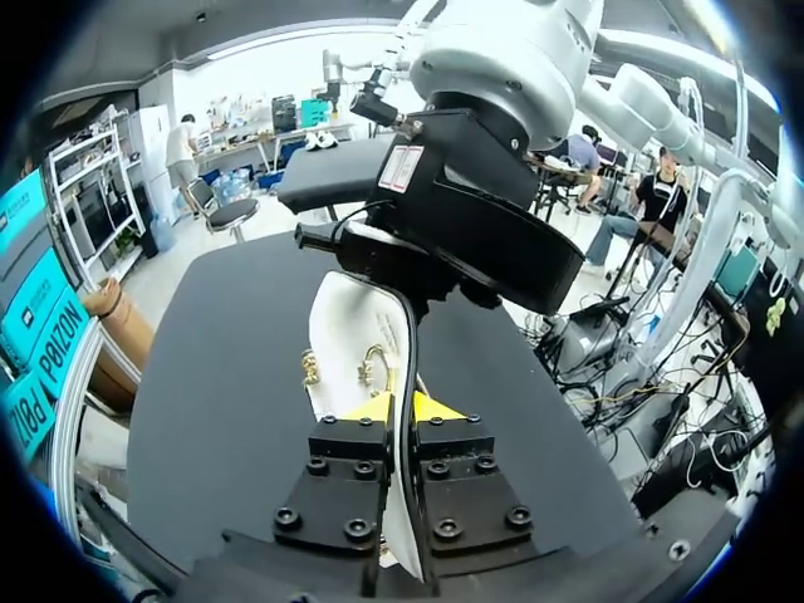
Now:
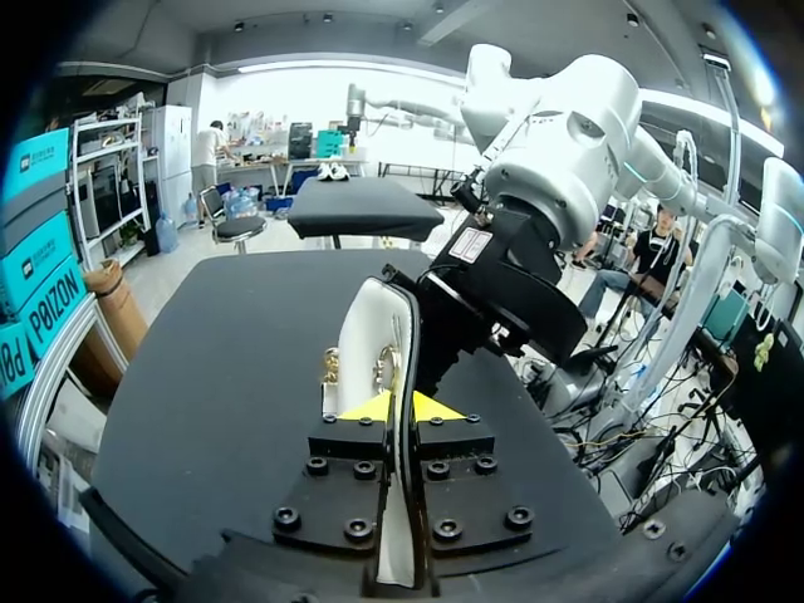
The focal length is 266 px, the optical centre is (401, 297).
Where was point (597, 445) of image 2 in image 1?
[613, 400]
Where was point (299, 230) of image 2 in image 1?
[292, 206]
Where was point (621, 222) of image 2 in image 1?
[623, 166]
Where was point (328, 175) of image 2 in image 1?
[316, 144]
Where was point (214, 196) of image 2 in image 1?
[201, 187]
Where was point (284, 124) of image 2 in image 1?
[265, 101]
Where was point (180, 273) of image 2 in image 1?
[182, 267]
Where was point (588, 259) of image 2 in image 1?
[592, 204]
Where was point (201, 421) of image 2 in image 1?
[213, 430]
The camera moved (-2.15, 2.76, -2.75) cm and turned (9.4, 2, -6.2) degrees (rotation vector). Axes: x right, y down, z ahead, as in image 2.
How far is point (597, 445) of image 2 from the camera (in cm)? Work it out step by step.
In image 1: (613, 400)
Lens distortion: too large to triangulate
Depth: about 78.0 cm
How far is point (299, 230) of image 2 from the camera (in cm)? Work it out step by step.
In image 1: (292, 206)
Lens distortion: too large to triangulate
Depth: about 101.3 cm
